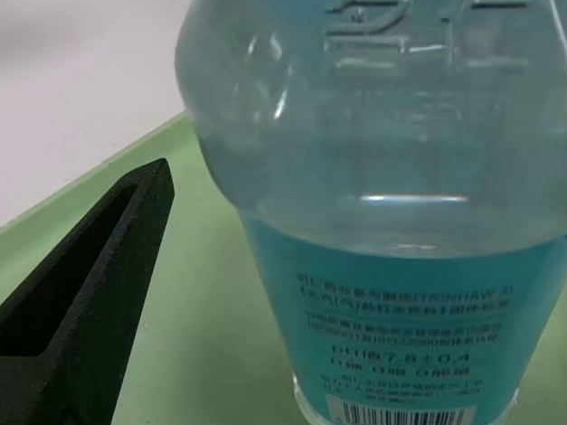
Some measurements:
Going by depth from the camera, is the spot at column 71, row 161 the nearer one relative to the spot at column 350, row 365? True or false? False.
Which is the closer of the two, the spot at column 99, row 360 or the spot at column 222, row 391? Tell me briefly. The closer one is the spot at column 99, row 360.
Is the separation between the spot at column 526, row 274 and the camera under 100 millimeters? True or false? True.
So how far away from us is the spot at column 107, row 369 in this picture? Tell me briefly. Estimated at 90 millimeters.
